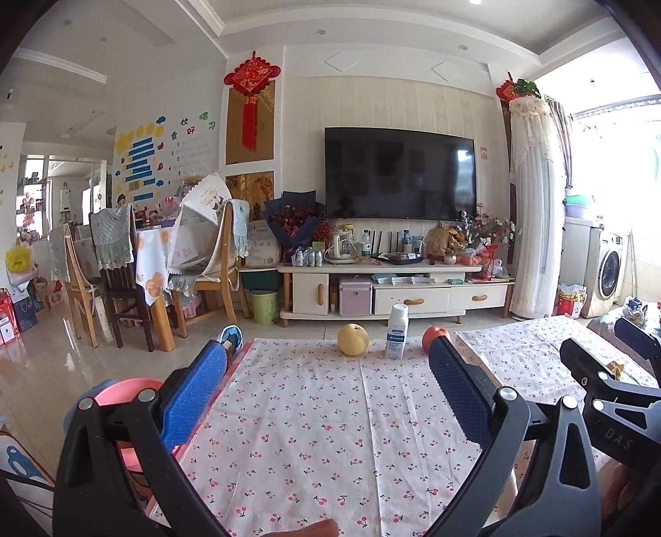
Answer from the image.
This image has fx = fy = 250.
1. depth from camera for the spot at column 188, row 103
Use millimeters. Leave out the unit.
1749
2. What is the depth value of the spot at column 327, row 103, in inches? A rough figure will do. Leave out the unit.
68
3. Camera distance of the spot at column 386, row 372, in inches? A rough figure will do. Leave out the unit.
21
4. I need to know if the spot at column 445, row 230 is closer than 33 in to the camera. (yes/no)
No
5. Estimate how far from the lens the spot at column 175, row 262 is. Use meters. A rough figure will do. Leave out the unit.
1.41
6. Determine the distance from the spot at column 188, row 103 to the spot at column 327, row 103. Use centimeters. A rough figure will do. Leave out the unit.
134
